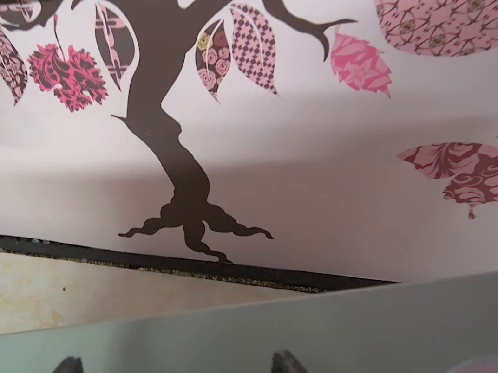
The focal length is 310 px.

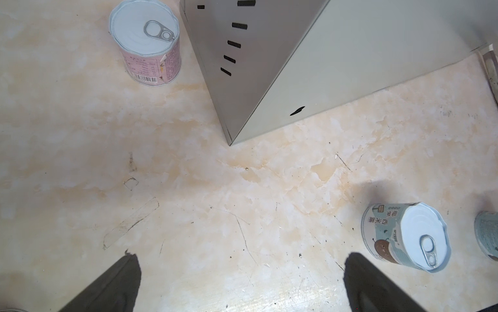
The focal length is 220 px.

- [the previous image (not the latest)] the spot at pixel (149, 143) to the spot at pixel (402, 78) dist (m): 0.26
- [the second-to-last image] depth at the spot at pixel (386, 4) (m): 0.27
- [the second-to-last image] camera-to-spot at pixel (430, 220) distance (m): 0.45
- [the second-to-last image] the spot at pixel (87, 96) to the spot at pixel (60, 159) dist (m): 0.12
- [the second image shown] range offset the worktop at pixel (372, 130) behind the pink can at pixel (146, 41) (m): 0.14
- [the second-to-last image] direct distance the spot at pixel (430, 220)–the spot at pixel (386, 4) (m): 0.28
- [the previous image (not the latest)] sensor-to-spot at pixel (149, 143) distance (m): 0.37
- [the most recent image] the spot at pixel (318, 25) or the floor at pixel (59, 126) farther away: floor at pixel (59, 126)
